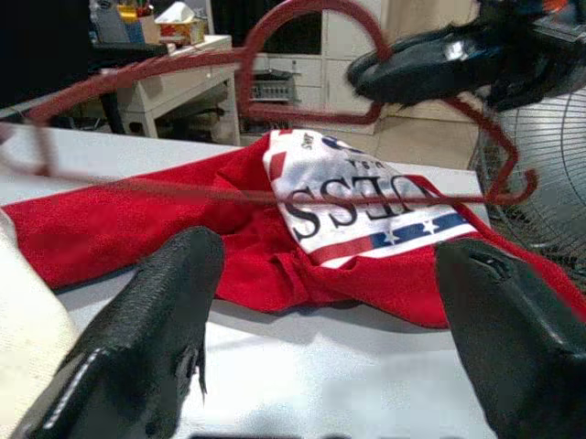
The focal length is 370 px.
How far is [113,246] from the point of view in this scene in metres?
0.272

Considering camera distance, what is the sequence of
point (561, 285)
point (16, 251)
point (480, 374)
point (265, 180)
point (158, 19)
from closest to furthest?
point (480, 374)
point (16, 251)
point (561, 285)
point (265, 180)
point (158, 19)

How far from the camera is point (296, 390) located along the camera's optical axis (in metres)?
0.209

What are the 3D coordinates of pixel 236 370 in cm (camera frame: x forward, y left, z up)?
(22.1, 3.6, -9.1)

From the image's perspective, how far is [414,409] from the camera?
197mm

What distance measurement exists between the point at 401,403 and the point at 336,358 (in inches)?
1.74

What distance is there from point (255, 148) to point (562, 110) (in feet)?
1.441

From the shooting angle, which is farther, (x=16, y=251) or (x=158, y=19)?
(x=158, y=19)

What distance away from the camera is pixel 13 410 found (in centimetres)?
11.8

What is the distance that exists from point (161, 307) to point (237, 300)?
0.627ft

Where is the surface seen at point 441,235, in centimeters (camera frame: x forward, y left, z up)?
(26.6, -10.4, -1.1)

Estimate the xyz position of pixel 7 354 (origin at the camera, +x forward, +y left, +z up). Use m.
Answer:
(0.135, 0.106, -0.049)

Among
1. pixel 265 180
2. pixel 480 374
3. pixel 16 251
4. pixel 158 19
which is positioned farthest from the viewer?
pixel 158 19

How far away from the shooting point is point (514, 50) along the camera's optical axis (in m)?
0.208

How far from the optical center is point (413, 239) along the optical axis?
26.3cm

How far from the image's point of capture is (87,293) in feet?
0.901

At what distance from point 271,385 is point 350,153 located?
18.4cm

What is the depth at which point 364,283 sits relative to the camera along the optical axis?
0.233m

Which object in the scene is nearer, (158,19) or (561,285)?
(561,285)

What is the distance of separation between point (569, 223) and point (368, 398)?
494mm

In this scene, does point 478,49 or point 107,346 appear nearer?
point 107,346

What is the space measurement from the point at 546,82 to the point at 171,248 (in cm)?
23.2

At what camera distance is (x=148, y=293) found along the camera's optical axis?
6.5cm
